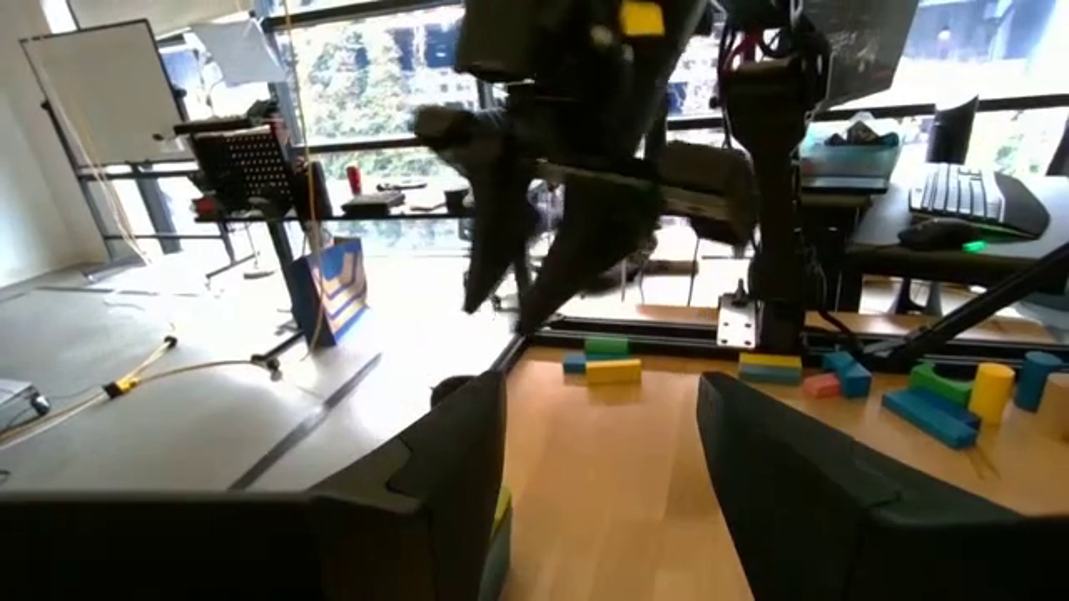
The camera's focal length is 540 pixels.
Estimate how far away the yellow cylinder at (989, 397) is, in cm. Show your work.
Actual span ≈ 6.7 cm
Opposite edges: (983, 424), (999, 364)
Span in pixels = √((999 − 983)² + (424 − 364)²) = 62 px
Depth = focal length × actual span / span in pixels = 540 × 6.7 / 62 = 58.4 cm
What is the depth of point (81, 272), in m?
4.454
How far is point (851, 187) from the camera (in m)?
0.946
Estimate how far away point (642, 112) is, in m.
0.249
